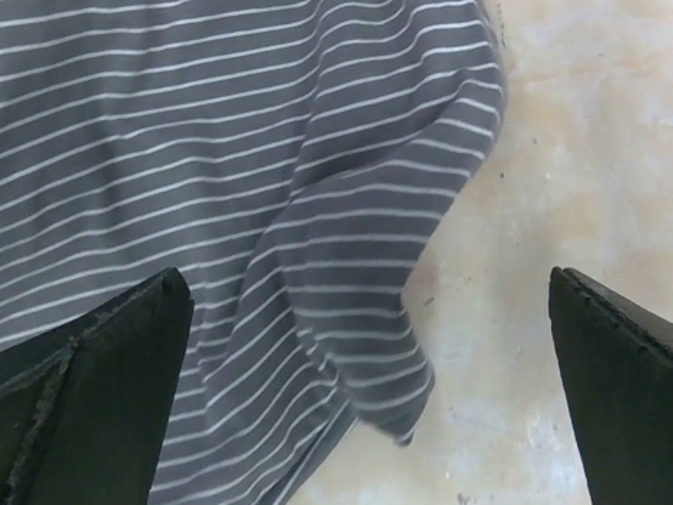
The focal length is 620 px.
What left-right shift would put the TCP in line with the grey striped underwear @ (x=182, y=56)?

Probably 5.6cm left.

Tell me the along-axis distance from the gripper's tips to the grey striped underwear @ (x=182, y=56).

The grey striped underwear @ (x=182, y=56): 7.3cm.

